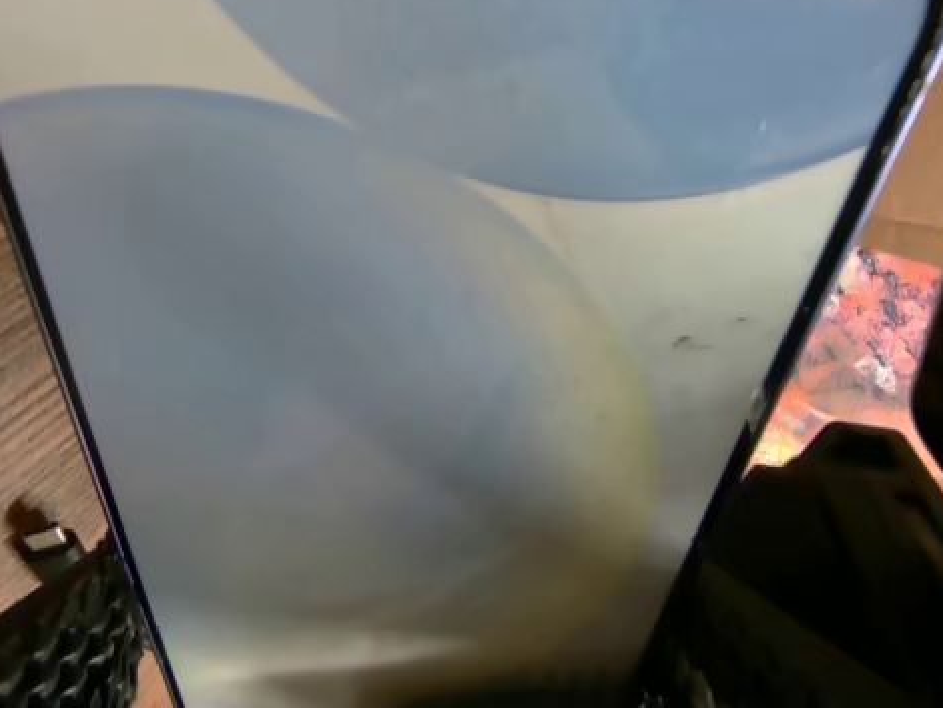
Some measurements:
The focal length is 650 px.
Seen from the hand camera, aiming at the phone at 414,347 calls for a shift up.
